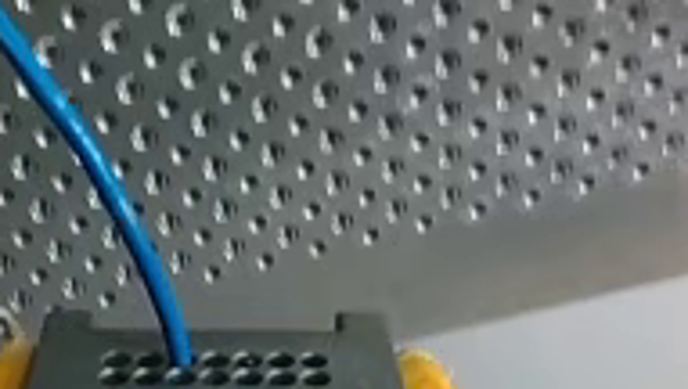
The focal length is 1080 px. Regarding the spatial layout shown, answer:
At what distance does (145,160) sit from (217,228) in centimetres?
4.3

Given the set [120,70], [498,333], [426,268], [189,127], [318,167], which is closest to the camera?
[120,70]

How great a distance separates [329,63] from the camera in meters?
0.342

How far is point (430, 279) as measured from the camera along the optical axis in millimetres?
426

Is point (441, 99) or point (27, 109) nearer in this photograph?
point (27, 109)

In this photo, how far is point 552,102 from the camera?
37.8 cm

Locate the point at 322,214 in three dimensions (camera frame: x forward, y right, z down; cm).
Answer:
(38.7, -0.8, 0.7)

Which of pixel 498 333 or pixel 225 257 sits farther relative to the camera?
pixel 498 333

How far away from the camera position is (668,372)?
516 mm

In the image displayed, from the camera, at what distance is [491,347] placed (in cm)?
46.9

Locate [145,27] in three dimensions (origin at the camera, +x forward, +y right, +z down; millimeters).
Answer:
(316, -58, -49)

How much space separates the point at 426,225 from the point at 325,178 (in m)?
0.050

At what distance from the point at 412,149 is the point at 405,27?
0.051 m

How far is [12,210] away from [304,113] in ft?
0.335

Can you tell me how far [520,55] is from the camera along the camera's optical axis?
36.0cm

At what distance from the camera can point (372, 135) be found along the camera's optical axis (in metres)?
0.367

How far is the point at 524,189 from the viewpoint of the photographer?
40.4 cm

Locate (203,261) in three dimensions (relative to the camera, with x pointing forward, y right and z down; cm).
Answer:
(38.9, -5.1, 2.4)

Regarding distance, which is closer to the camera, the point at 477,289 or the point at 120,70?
the point at 120,70

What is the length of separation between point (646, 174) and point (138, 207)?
0.186 m

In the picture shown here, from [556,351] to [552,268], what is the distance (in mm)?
58

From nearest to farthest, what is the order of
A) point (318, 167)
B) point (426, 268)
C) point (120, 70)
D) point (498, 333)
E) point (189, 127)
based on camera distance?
point (120, 70), point (189, 127), point (318, 167), point (426, 268), point (498, 333)

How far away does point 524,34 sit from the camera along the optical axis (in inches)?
13.94
